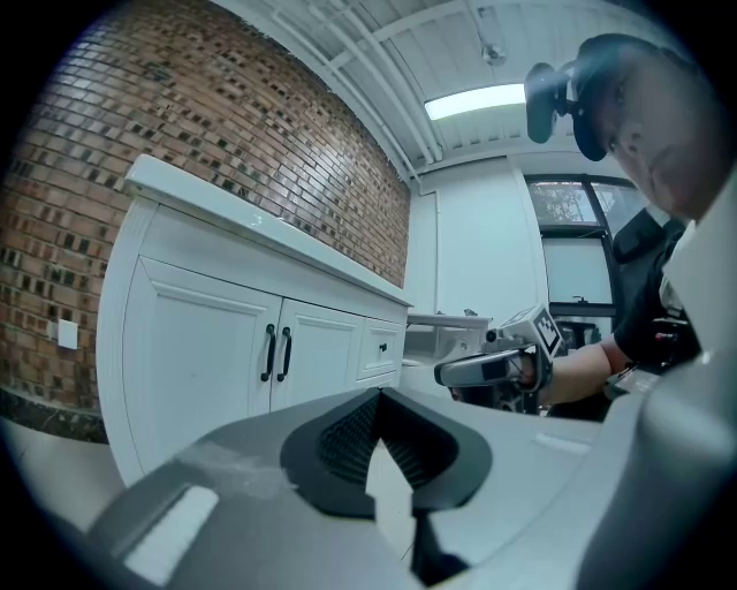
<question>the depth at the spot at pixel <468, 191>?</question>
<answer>198.8 centimetres.</answer>
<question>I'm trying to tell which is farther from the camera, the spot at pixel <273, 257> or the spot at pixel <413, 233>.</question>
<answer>The spot at pixel <413, 233>.</answer>
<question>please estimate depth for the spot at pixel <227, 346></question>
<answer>26.4 centimetres.</answer>
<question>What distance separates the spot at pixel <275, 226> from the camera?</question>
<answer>31.7 centimetres.</answer>
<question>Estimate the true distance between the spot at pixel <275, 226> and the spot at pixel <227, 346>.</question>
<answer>25.4 centimetres.</answer>
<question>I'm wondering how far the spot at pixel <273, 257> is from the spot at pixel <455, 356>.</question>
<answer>115.0 centimetres.</answer>
